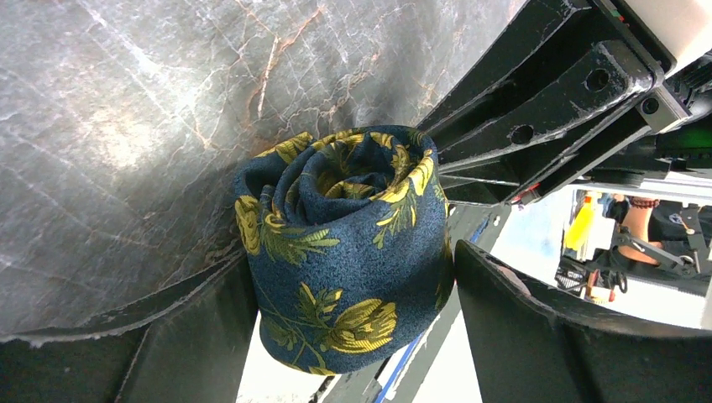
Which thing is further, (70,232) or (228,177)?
(228,177)

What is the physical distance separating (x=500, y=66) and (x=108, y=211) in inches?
6.27

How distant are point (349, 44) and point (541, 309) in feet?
0.481

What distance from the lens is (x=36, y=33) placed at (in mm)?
87

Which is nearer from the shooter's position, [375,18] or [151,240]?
[151,240]

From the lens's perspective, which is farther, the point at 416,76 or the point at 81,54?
the point at 416,76

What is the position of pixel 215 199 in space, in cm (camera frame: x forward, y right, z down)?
(13.3, -5.4, -0.1)

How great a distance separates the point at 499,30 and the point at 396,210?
30.3 cm

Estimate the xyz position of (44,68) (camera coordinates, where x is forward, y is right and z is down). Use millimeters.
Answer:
(89, -79, -33)

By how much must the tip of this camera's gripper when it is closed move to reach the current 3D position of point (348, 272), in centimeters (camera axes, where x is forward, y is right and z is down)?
(-4.7, -0.2, 0.1)

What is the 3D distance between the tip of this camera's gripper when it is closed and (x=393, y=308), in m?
0.042

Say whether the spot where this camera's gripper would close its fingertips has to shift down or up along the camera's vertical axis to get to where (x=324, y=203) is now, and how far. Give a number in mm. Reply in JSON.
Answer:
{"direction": "up", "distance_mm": 18}

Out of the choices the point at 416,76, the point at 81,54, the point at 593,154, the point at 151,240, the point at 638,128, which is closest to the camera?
the point at 81,54

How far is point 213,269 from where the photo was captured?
0.358ft

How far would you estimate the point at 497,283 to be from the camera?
0.326ft

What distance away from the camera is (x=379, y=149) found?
0.462 feet

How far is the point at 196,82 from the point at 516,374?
128mm

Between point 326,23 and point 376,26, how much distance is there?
3.9 centimetres

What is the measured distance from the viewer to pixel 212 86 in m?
0.125

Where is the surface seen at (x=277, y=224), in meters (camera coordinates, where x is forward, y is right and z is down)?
(0.104, -0.024, 0.006)

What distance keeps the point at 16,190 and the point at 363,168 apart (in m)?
0.104

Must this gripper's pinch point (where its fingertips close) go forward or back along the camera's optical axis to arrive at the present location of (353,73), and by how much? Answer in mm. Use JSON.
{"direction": "forward", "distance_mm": 33}

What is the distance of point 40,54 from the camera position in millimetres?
88

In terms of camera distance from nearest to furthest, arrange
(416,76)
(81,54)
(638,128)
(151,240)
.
1. (81,54)
2. (151,240)
3. (638,128)
4. (416,76)

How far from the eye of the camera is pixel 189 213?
126 mm

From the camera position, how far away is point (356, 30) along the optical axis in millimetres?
179

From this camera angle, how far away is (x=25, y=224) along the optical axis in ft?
0.300
